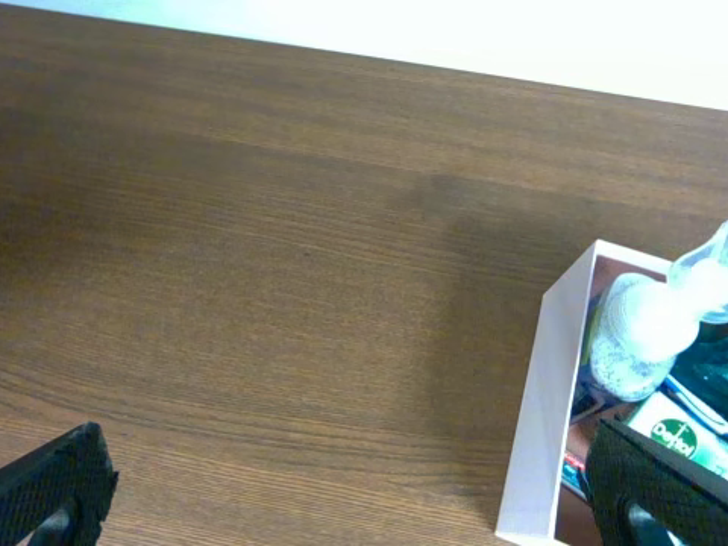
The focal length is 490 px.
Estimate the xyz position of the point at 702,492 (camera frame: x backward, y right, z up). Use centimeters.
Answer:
(-6.7, 4.6, -3.0)

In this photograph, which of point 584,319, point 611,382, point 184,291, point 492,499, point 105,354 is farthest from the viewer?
point 184,291

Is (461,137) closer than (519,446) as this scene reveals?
No

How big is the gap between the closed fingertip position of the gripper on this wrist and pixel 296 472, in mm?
275

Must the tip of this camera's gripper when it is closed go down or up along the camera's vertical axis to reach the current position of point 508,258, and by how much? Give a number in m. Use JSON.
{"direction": "up", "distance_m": 0.047}

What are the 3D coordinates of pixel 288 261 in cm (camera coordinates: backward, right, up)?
(-42.3, -6.5, 1.0)

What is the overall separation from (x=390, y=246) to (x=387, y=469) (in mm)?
184

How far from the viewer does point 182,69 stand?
1.716ft

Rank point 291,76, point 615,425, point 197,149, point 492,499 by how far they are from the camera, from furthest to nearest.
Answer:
point 291,76
point 197,149
point 492,499
point 615,425

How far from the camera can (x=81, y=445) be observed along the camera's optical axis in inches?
3.33

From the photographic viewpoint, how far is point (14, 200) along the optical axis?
0.44 metres

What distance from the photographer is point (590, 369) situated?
0.30m

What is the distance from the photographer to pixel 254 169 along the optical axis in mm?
466

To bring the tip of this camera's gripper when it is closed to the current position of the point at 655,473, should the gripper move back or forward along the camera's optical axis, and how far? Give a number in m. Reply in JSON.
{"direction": "back", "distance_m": 0.019}

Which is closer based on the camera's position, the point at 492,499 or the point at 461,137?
the point at 492,499

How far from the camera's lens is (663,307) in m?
0.27

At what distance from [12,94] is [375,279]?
16.66 inches

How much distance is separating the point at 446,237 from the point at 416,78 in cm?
20.2

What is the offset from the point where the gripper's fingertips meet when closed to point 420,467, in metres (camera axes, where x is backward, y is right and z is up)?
(-0.255, 0.043, -0.105)

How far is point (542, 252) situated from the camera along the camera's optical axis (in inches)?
17.35

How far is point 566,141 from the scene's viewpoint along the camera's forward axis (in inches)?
19.82

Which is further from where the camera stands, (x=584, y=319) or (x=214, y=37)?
(x=214, y=37)

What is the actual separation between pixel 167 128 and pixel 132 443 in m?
0.30

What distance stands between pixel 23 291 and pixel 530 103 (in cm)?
51.3

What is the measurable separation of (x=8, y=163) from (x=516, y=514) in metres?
0.52

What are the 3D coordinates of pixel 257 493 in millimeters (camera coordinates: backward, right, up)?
(-336, -74, -152)

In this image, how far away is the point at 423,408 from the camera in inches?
14.58
